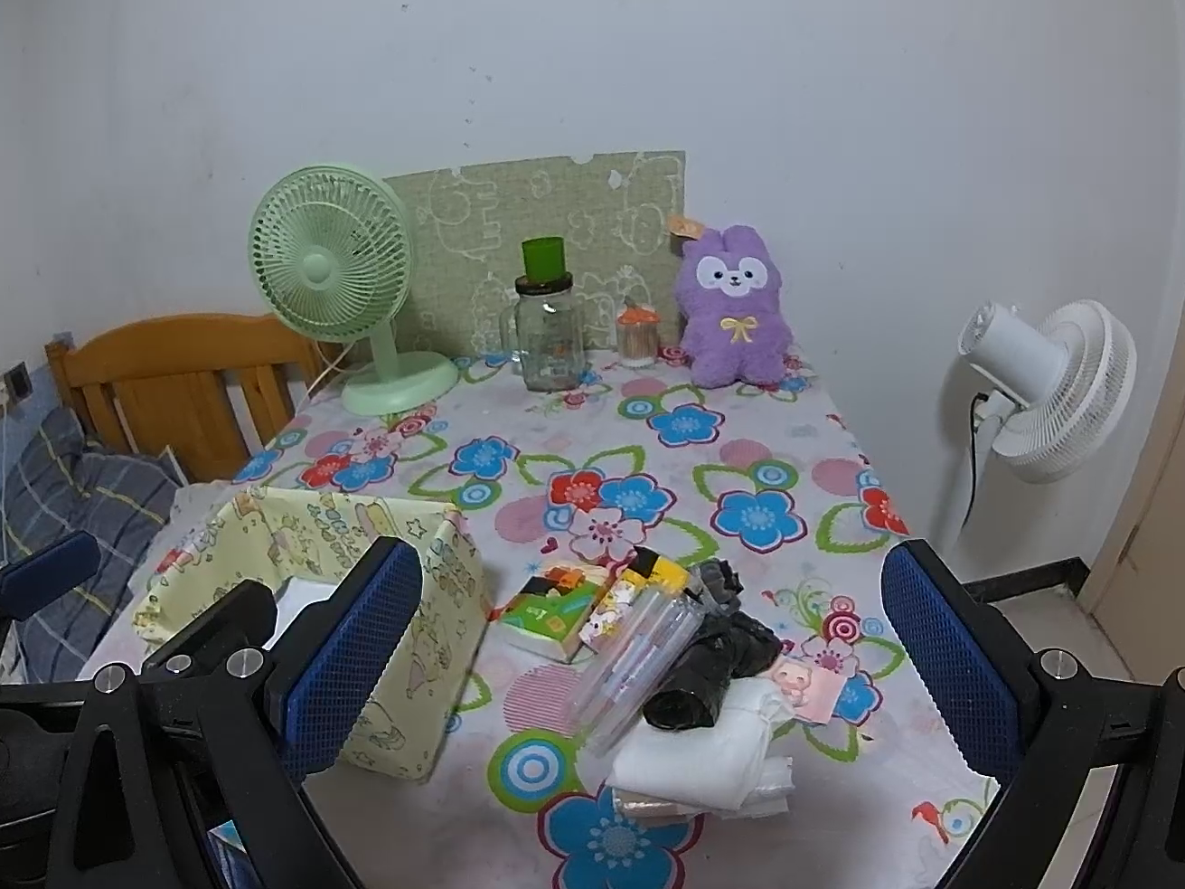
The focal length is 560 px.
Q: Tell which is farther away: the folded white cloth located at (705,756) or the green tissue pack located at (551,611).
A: The green tissue pack.
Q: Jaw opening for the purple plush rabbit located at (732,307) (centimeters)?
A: 12 centimeters.
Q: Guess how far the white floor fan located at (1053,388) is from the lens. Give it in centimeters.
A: 63 centimeters.
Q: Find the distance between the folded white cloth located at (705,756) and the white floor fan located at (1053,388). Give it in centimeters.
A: 70 centimeters.
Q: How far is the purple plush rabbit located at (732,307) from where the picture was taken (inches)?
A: 27 inches.
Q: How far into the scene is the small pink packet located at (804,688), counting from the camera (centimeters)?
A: 29 centimeters.
